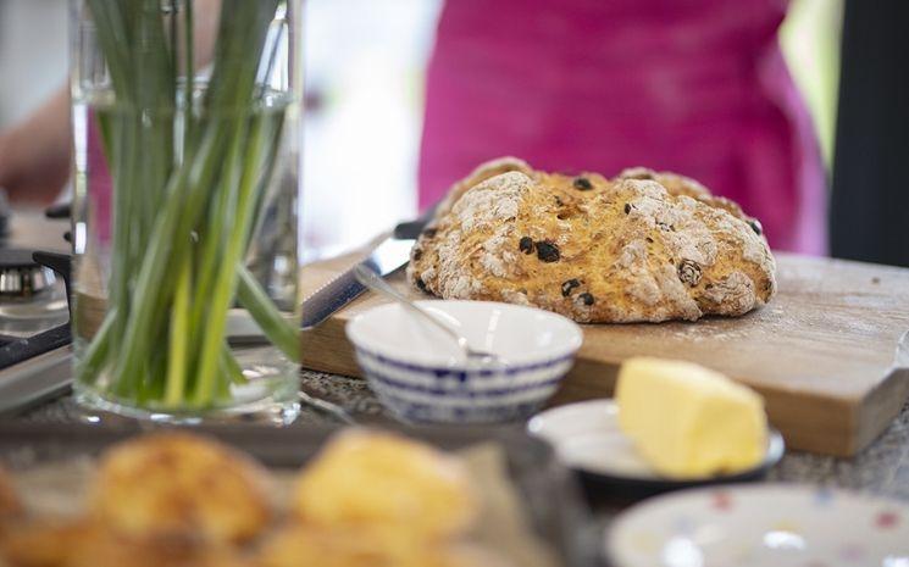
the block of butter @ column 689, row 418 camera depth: 35.4 in
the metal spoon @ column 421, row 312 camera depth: 41.3 in
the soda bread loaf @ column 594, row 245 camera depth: 45.1 in
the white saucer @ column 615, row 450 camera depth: 36.9 in
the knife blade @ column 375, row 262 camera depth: 48.1 in
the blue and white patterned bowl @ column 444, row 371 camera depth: 38.0 in
